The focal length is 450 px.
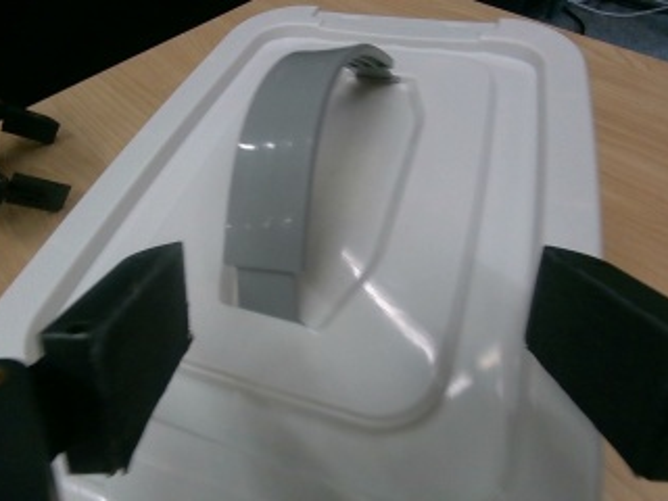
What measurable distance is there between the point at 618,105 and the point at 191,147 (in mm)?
369

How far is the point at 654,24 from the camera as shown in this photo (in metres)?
1.582

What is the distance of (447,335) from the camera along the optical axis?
131 millimetres

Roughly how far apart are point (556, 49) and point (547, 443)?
0.582 feet

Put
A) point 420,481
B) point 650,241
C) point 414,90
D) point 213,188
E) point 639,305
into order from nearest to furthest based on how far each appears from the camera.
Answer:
1. point 639,305
2. point 420,481
3. point 213,188
4. point 414,90
5. point 650,241

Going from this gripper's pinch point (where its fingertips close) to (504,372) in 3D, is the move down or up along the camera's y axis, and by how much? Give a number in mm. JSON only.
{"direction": "down", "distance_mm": 23}

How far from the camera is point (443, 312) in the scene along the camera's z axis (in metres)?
0.135

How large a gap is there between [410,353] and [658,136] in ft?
1.145

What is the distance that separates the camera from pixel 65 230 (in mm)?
152

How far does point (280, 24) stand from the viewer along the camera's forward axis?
23.2 centimetres

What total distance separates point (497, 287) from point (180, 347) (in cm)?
9.5

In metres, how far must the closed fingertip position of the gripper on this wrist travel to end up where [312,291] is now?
0.029

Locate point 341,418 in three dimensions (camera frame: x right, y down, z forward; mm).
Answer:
(2, 44, 119)

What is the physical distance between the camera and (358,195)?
16.0 cm

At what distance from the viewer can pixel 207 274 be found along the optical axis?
0.144 meters

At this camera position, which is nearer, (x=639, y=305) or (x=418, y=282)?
(x=639, y=305)

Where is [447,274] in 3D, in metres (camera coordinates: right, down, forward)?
(0.035, 0.007, 0.142)

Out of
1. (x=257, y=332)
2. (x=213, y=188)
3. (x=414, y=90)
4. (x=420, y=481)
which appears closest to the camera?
(x=420, y=481)

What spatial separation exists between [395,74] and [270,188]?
0.364 ft

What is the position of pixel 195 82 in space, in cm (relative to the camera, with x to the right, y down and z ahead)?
(-6.4, -7.8, 20.6)

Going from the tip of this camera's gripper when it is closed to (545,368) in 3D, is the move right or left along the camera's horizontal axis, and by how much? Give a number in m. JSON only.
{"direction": "right", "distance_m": 0.039}

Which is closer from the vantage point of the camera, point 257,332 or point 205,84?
point 257,332

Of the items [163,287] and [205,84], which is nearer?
[163,287]

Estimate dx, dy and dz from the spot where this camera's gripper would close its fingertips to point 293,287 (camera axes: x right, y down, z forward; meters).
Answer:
(-0.015, 0.002, 0.015)

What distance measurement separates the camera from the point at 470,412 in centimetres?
11.9

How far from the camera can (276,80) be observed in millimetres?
137

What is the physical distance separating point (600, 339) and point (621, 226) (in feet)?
0.898
